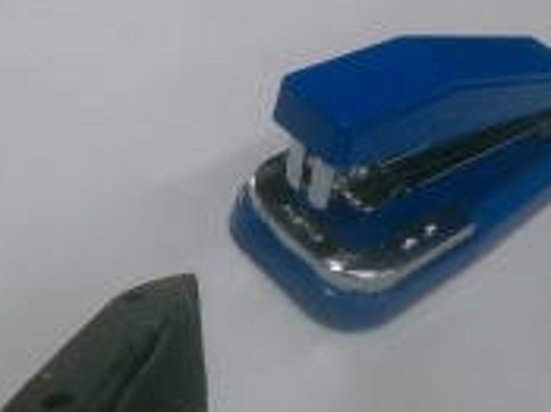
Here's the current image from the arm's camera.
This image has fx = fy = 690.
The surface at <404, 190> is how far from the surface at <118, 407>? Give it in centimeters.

About 12.4 centimeters.

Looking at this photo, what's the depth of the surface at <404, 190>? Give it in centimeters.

About 18.1 centimeters.

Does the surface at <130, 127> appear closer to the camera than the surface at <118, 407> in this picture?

Nope.

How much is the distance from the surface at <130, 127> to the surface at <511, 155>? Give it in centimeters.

About 12.3 centimeters.

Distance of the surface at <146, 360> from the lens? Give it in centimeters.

About 7.8 centimeters.

